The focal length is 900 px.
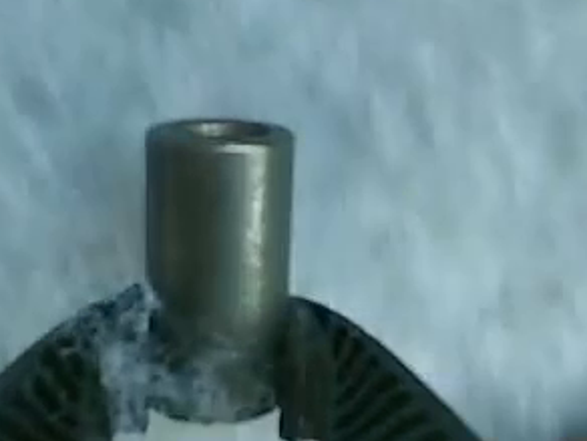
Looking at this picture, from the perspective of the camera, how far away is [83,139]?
0.13m

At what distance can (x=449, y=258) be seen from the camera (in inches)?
5.41

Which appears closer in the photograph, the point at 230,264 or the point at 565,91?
the point at 230,264

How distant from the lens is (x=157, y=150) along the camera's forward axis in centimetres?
10.7

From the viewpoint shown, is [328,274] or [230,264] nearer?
[230,264]

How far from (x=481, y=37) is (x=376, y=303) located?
0.04m

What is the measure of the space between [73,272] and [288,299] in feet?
0.13

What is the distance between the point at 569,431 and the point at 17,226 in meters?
0.09

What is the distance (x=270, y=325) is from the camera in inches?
4.38

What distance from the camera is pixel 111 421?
0.358 feet

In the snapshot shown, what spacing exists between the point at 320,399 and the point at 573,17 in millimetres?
64

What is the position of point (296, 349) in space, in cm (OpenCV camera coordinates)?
(0.0, 1.6, 11.2)

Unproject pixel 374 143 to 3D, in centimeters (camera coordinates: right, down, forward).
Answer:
(1.2, -1.1, 13.1)

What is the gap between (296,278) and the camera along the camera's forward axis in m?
0.14

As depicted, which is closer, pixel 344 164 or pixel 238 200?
pixel 238 200

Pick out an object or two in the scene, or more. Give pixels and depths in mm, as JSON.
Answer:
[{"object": "dark sleeve", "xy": [222, 216], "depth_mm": 105}]

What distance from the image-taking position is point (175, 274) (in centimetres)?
10.8

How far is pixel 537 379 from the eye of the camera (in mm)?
144
